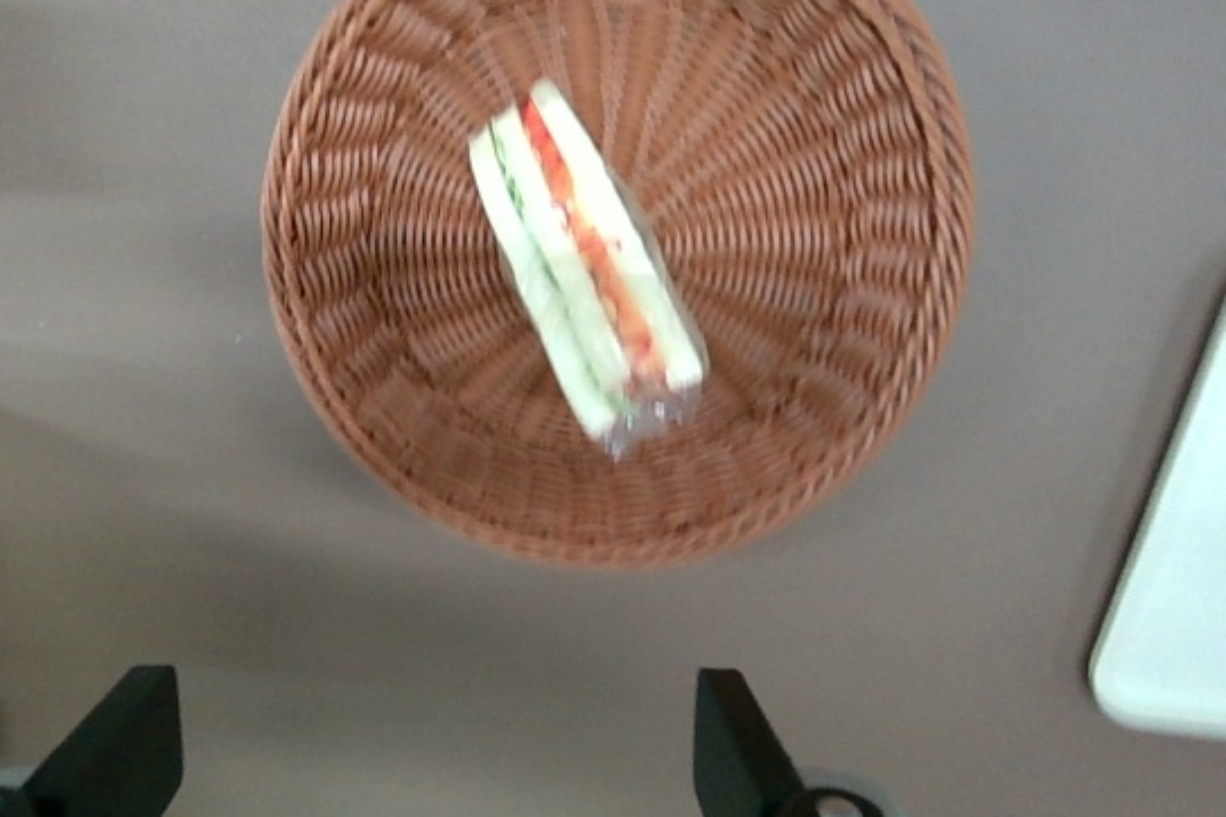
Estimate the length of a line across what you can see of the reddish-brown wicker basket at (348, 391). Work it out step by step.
Real size ~ 28.7 cm
Opposite edges: (263, 213), (971, 213)
Apparent size = 971 - 263 = 708 px
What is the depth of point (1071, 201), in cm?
39.7
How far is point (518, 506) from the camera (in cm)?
42.3
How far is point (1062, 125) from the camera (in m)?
0.387
